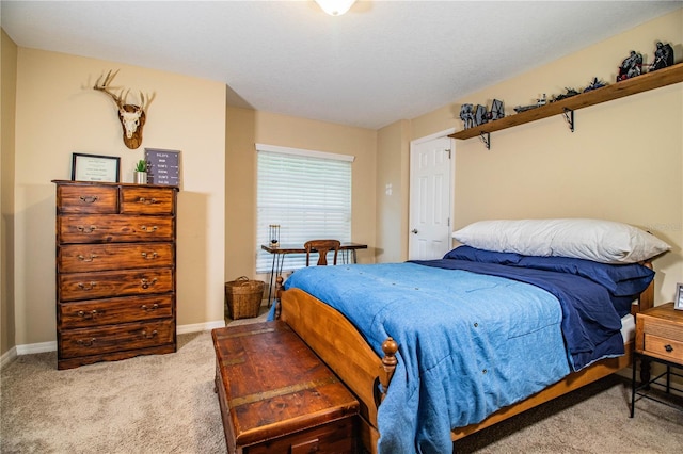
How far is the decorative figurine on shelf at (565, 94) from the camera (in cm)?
256.1
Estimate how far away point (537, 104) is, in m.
2.778
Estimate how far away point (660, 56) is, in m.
2.049
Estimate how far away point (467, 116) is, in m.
3.336
